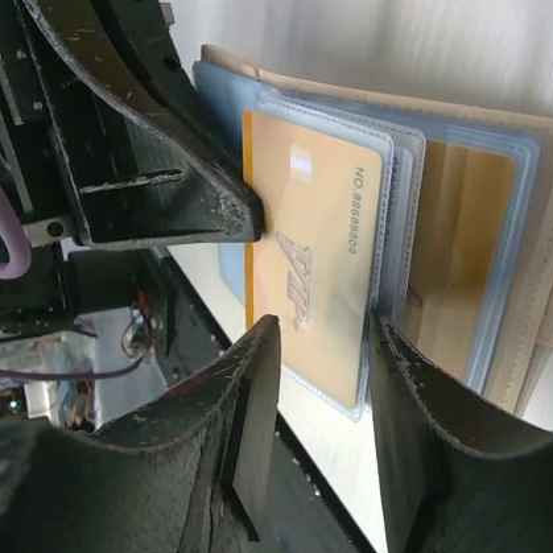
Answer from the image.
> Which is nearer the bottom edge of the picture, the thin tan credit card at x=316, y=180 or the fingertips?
The fingertips.
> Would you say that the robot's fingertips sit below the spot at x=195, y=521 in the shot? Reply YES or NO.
NO.
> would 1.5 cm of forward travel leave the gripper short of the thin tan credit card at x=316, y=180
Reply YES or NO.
YES.
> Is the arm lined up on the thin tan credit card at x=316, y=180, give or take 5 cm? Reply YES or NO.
YES.
